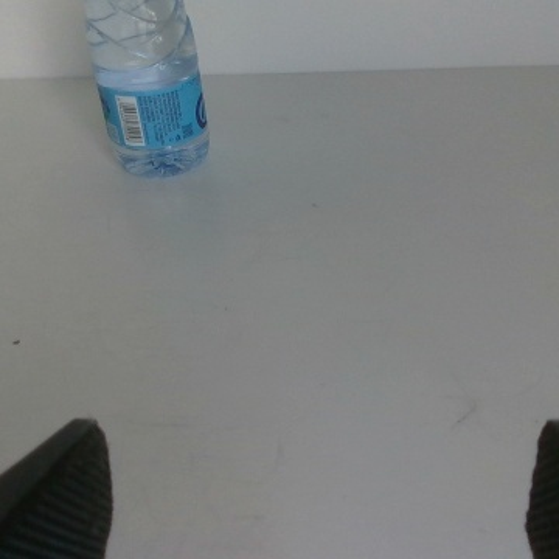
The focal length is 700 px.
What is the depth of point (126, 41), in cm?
41.5
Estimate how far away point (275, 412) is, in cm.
30.3
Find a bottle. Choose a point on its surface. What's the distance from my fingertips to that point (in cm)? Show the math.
Where the fingertips would meet: pixel (325, 466), depth ≈ 11.9 cm
Bottle: pixel (138, 30), depth ≈ 41.2 cm
Forward = object depth − fingertip depth = 41.2 − 11.9 = 29.3 cm
Right of the fingertips ≈ -9.3 cm
Down from the fingertips ≈ -17.7 cm
Total distance = √(forward² + right² + down²) = √(29.3² + (-9.3)² + (-17.7)²) = 35.5 cm
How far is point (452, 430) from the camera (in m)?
0.291
